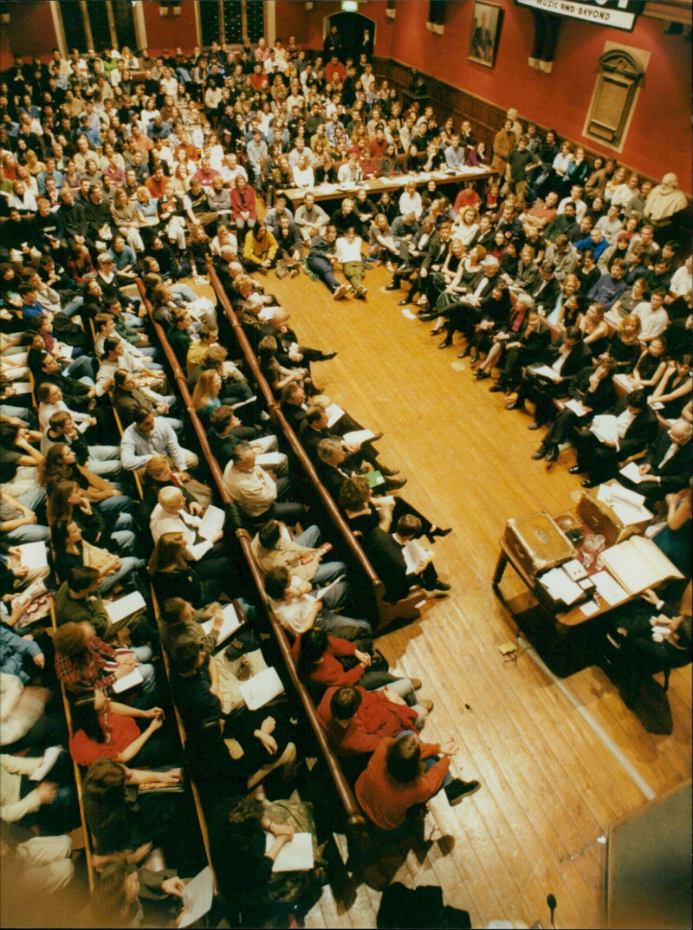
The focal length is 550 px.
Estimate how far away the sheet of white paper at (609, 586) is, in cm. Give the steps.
Edges: (594, 573), (622, 603)
Actual size ~ 24.1 cm
Size in pixels = sqrt((622 - 594)**2 + (603 - 573)**2) = 41 px
Distance = focal length * actual size / size in pixels = 550 * 24.1 / 41 = 323.3 cm
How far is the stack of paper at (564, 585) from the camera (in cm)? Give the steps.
Edges: (544, 572), (576, 605)
Actual size ~ 26.7 cm
Size in pixels = sqrt((576 - 544)**2 + (605 - 572)**2) = 46 px
Distance = focal length * actual size / size in pixels = 550 * 26.7 / 46 = 319.2 cm
